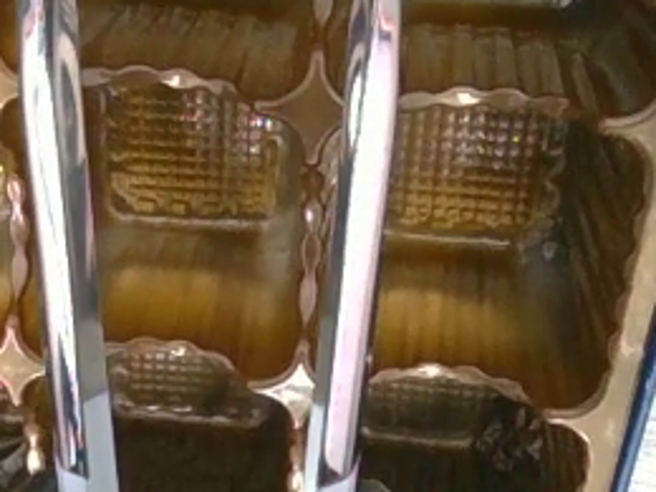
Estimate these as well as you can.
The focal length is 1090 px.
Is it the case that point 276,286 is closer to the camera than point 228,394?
yes
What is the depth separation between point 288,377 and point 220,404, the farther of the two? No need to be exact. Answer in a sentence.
I'd say 55 mm.
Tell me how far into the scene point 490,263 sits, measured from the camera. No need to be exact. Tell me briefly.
About 195 mm from the camera.
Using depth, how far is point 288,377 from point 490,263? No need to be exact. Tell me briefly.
51 mm
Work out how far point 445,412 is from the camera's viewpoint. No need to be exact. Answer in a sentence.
The camera is 215 mm from point 445,412.
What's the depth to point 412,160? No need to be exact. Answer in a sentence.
The camera is 194 mm from point 412,160.
